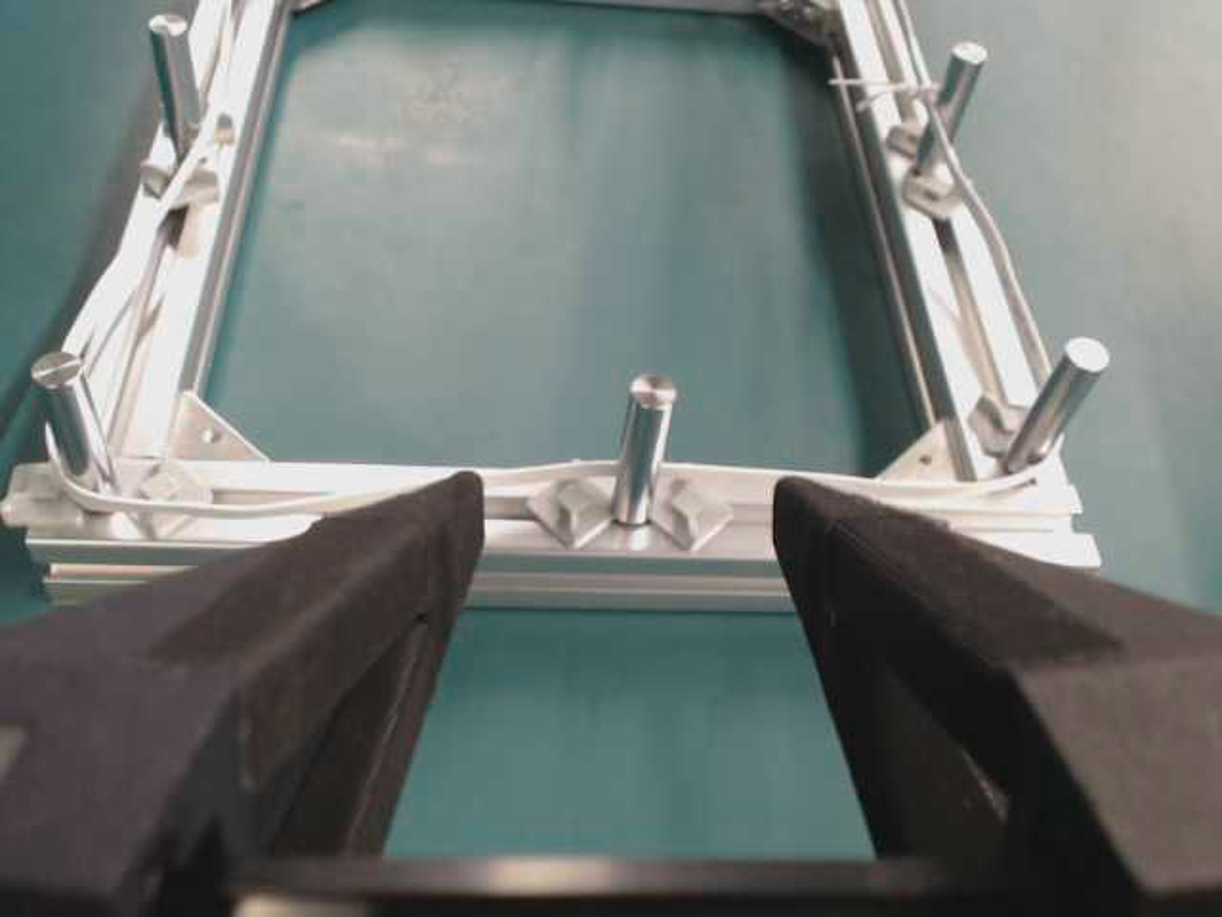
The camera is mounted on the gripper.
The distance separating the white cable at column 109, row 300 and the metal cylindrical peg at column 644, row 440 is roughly 0.19 m.
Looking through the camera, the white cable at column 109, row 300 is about 0.39 m away.
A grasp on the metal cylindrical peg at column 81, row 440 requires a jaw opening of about 0.01 m.
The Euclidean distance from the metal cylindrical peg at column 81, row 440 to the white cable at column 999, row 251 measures 0.33 m.
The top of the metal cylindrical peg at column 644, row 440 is 0.08 m above the table.
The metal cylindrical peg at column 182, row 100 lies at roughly 0.41 m from the camera.
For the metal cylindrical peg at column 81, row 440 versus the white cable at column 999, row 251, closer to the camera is the metal cylindrical peg.
